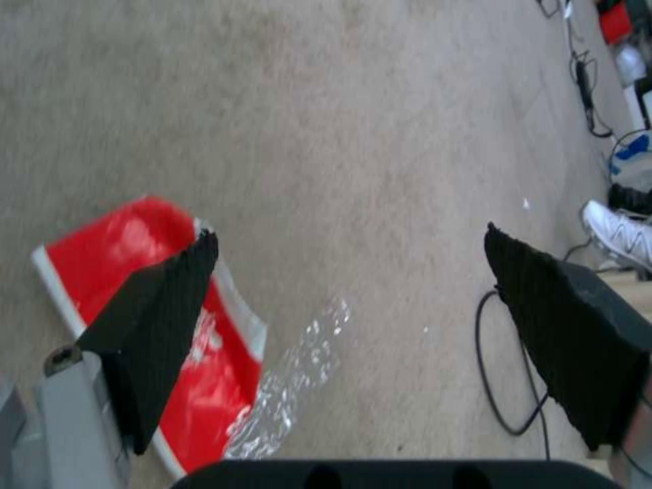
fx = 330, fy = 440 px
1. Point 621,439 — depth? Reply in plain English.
In camera coordinates, point 621,439 has a depth of 0.073 m.
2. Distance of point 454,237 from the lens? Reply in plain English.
In camera coordinates, point 454,237 has a depth of 0.563 m.
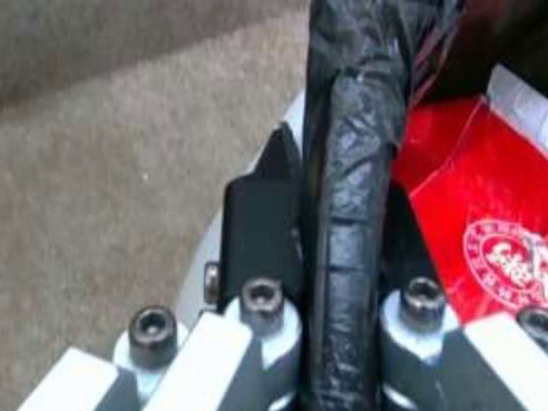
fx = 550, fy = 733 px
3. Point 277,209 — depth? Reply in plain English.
In camera coordinates, point 277,209 has a depth of 0.108 m.
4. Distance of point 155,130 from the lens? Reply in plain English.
In camera coordinates, point 155,130 has a depth of 0.492 m.
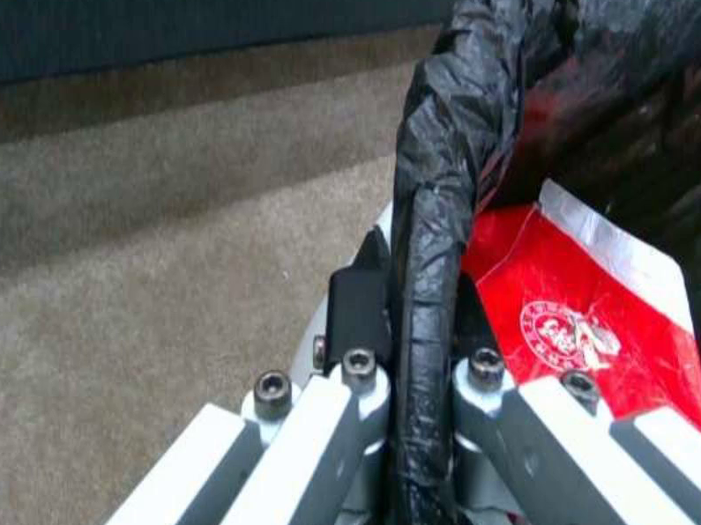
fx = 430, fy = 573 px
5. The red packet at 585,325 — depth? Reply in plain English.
In camera coordinates, the red packet at 585,325 has a depth of 0.201 m.
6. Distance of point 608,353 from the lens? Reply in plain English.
In camera coordinates, point 608,353 has a depth of 0.193 m.
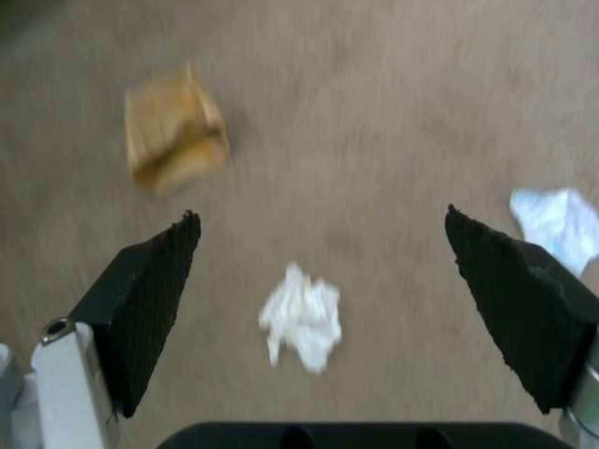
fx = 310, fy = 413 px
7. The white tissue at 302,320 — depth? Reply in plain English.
In camera coordinates, the white tissue at 302,320 has a depth of 0.441 m.
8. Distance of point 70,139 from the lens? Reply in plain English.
In camera coordinates, point 70,139 has a depth of 0.597 m.
